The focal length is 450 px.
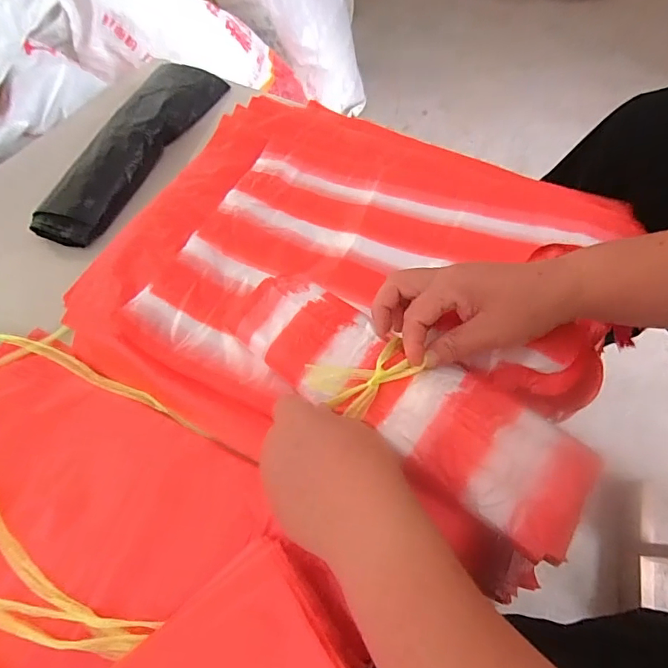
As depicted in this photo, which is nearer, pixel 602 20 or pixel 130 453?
pixel 130 453

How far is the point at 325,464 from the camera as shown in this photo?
0.887 feet

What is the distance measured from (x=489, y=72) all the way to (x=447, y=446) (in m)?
1.500

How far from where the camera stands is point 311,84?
125.2 cm

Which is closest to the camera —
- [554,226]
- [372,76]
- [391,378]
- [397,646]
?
[397,646]

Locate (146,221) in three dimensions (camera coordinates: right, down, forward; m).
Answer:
(-0.209, -0.126, 0.502)

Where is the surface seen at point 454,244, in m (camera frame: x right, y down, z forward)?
(0.121, -0.090, 0.452)

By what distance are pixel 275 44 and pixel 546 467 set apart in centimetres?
121.6

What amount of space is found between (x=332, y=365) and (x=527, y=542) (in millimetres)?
183

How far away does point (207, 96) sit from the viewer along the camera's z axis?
2.248 feet

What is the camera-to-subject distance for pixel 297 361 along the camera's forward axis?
37.3 cm

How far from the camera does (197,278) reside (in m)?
0.456

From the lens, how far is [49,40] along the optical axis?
908 mm

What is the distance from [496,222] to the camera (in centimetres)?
45.3

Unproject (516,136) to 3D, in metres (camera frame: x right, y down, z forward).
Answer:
(0.487, -0.528, 1.200)

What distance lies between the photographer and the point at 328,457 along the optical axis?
0.273 metres

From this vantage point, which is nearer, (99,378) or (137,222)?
(99,378)

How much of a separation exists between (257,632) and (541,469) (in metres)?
0.214

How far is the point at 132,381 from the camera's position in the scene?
430 mm

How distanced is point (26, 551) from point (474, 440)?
361 millimetres

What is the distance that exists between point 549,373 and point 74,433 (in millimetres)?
415

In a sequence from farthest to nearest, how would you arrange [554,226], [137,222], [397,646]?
[137,222] > [554,226] > [397,646]

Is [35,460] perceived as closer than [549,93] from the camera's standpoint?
Yes
